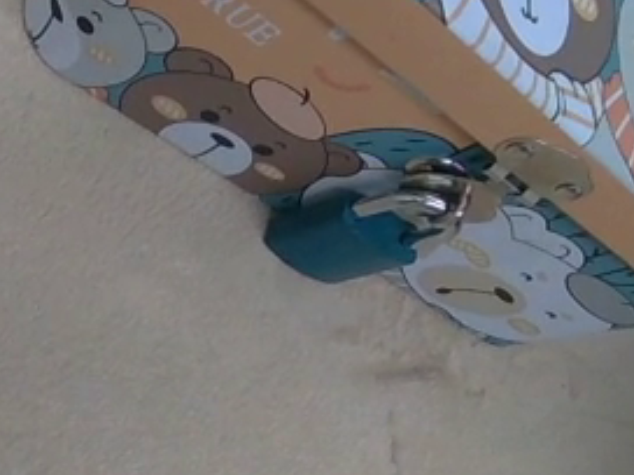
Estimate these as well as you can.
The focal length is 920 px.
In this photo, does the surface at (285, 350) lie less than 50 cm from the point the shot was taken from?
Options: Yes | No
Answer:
Yes
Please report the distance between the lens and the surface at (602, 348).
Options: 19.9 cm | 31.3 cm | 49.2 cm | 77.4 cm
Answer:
31.3 cm
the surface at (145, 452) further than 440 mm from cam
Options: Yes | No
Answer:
No
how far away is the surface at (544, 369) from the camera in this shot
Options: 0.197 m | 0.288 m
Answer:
0.288 m
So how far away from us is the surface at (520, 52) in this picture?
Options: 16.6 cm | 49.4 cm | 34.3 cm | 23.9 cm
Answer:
16.6 cm
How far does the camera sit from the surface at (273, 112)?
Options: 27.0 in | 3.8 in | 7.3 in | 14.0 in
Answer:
7.3 in
